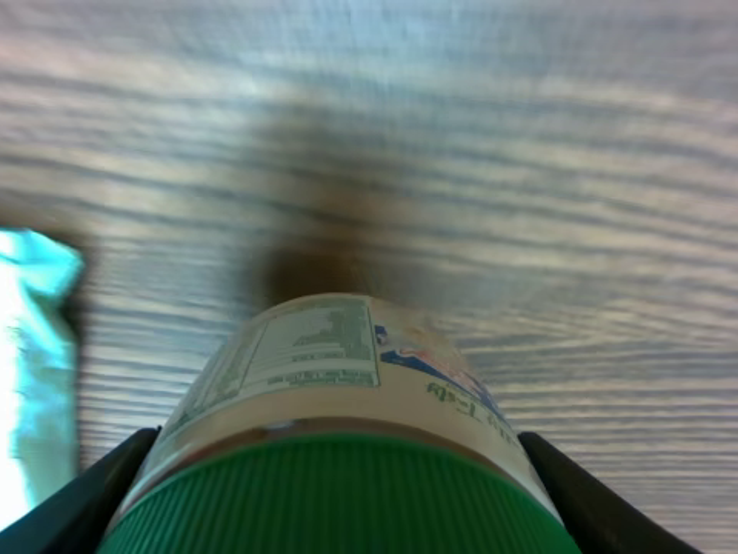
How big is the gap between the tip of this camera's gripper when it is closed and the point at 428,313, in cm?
6.2

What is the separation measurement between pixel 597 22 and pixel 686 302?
0.278 feet

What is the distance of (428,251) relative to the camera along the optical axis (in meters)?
0.144

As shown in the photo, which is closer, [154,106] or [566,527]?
[566,527]

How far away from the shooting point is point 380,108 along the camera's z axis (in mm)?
133

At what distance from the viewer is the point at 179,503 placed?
0.196 feet

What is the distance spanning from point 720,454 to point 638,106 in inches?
4.55

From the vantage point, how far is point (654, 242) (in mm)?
147

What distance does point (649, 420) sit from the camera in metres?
0.162

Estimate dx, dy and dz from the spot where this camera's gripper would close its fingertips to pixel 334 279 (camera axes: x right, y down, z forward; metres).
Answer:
(-0.005, -0.034, 0.049)

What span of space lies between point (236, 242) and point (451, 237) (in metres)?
0.061

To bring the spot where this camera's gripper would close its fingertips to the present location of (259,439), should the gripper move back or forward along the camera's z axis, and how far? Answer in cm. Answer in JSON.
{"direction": "back", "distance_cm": 2.9}

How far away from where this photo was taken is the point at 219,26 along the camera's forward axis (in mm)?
126

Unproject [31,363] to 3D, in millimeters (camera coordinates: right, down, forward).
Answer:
(-84, 22, 120)

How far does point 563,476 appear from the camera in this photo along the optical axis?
0.248 ft

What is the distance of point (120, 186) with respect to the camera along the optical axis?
0.133 meters

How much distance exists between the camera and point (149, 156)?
13.2cm

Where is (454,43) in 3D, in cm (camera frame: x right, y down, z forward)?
(2.2, -6.1, 13.1)

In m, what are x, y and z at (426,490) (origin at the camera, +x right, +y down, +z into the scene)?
(0.007, 0.026, 0.061)

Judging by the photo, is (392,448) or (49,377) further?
(49,377)

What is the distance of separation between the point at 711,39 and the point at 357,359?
0.131 meters

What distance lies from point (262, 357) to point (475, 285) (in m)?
0.080

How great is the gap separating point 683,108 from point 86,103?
6.33 inches

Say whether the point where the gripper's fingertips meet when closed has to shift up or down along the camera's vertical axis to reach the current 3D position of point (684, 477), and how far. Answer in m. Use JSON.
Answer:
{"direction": "down", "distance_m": 0.032}
